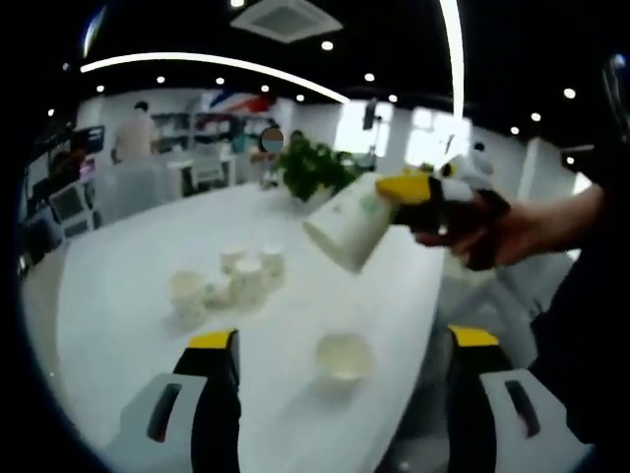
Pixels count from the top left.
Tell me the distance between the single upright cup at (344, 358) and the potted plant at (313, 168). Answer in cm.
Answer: 66.2
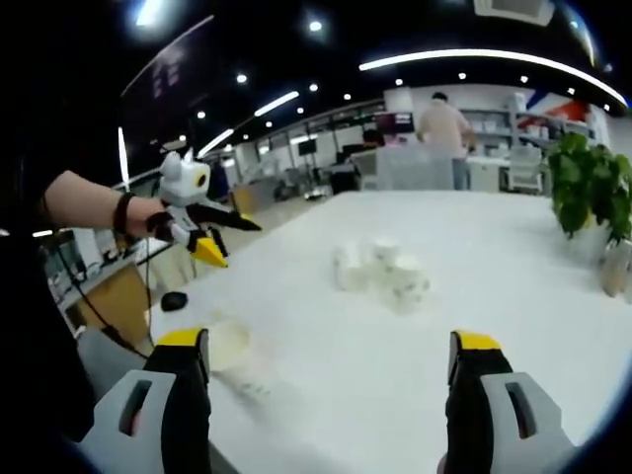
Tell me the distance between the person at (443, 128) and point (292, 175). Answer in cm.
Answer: 414.3
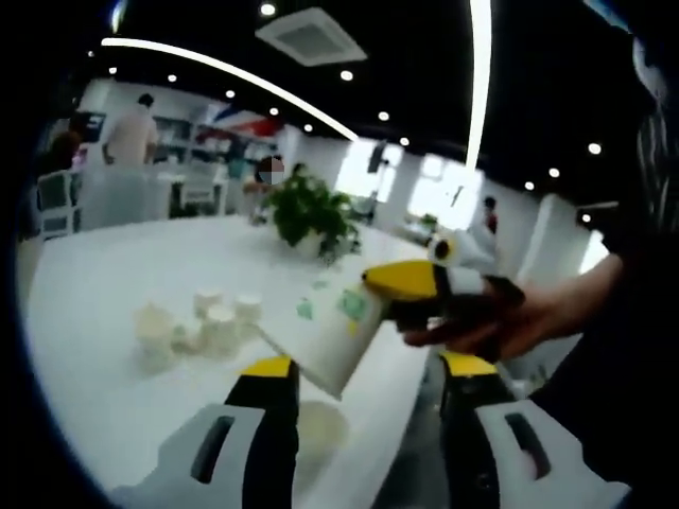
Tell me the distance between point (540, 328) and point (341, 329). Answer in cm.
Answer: 21.9
